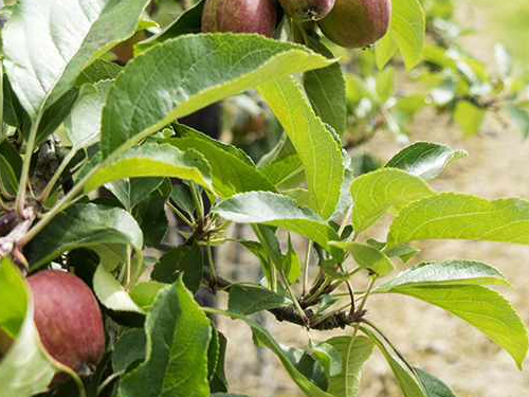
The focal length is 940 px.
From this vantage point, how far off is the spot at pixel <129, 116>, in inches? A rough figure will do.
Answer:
15in
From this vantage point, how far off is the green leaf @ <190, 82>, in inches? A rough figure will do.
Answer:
15in
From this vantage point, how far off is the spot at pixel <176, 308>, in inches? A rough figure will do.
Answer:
15in
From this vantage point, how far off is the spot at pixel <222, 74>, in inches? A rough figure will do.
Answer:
14in
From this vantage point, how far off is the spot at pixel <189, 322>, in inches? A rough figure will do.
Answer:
15in
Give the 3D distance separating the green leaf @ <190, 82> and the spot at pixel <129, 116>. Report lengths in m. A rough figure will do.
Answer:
0.03m
